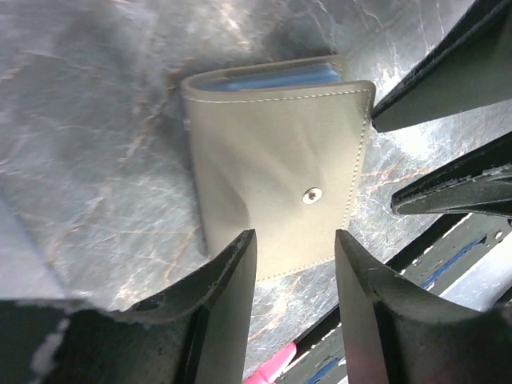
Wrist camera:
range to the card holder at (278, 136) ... 14 centimeters
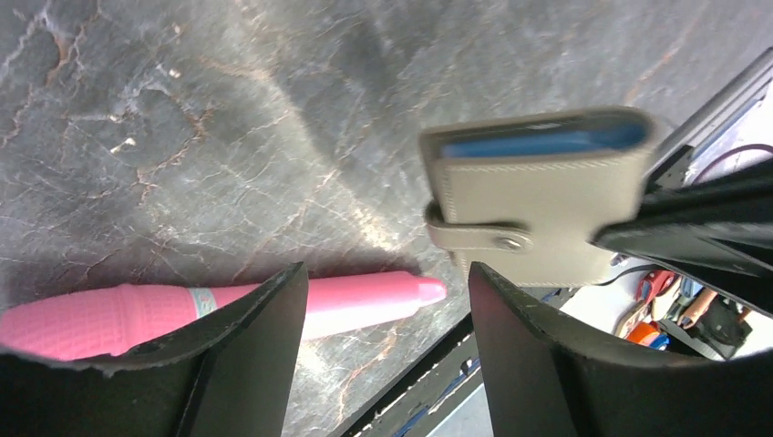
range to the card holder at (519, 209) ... 15 centimeters
